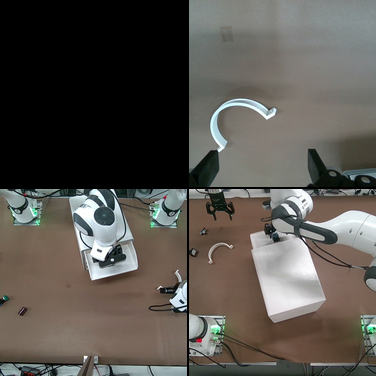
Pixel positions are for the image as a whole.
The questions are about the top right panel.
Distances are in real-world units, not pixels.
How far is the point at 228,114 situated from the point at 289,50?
0.215 m

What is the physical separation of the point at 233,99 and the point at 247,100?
0.035 meters

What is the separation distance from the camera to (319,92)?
345mm

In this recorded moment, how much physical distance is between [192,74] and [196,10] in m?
0.134

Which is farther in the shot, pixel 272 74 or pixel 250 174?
pixel 250 174

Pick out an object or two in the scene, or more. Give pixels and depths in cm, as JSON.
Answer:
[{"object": "white curved clip", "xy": [215, 121], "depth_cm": 36.9}]

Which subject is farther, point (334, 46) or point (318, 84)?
point (318, 84)

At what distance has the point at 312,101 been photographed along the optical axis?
354 millimetres

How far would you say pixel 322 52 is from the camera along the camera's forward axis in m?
0.310

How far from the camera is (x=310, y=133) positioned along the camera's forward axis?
15.33 inches

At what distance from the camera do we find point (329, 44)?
0.996ft

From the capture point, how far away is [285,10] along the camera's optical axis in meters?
0.280

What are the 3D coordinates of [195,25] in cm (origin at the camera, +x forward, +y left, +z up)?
(29.0, 17.3, 13.6)

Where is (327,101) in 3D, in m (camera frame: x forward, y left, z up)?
(0.353, -0.103, -0.018)

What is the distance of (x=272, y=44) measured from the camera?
0.997 ft

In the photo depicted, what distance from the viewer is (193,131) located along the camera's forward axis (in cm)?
39.5

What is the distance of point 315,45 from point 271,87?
0.128 meters
